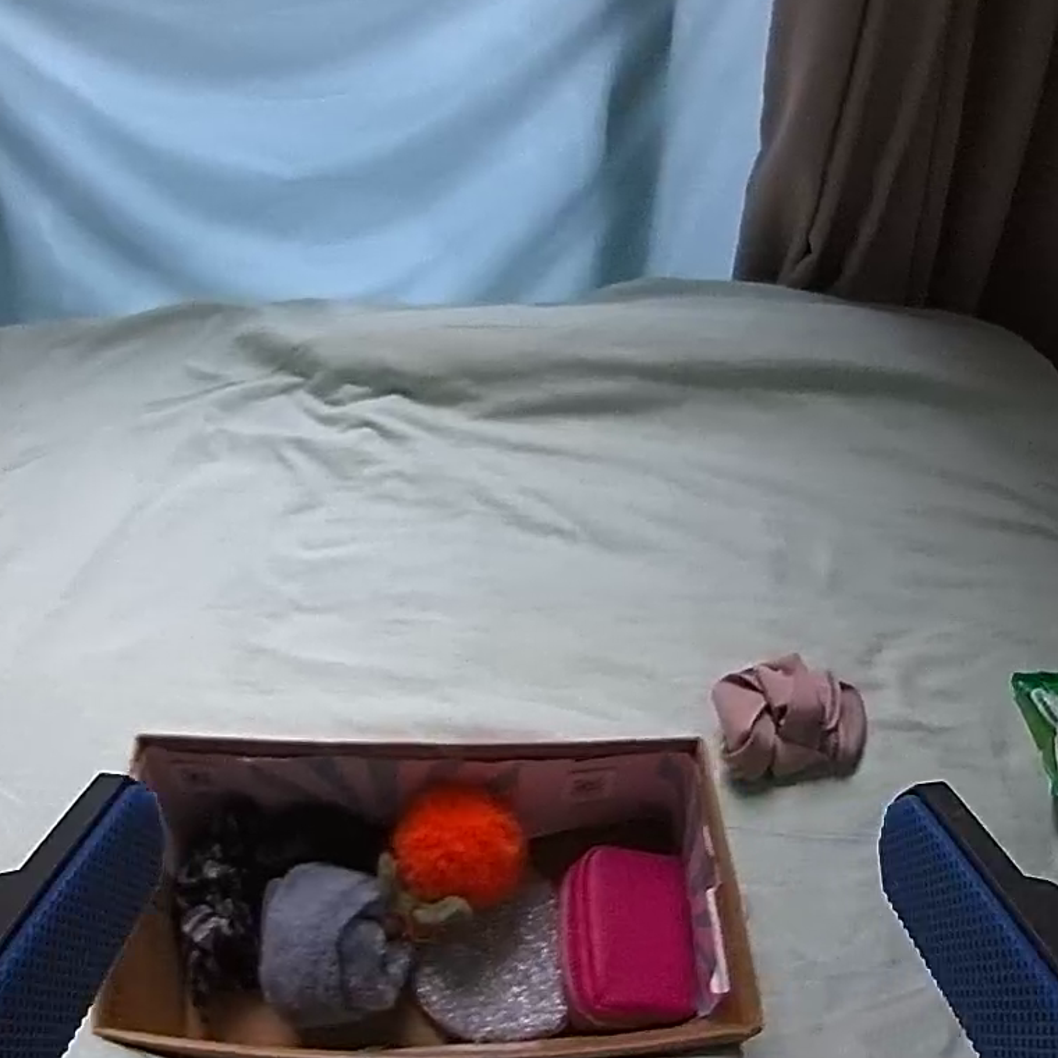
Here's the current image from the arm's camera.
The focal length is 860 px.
Operator: If you edit the photo so the orange pompom near x=458, y=842 and the pink zip pouch near x=629, y=943 trade places, would the pink zip pouch near x=629, y=943 then be on the right or left of the orange pompom near x=458, y=842?
Robot: left
Operator: Which side border of the image, left or right, has less space between it and the pink cloth near x=791, y=717?
Robot: right
Operator: Which half of the photo, left or right, would you crop off to keep the pink cloth near x=791, y=717?
Robot: left
Operator: For a viewer looking at a mirror reflection of this photo, which item sits on the right-hand side, the pink zip pouch near x=629, y=943 or the orange pompom near x=458, y=842?
Robot: the orange pompom
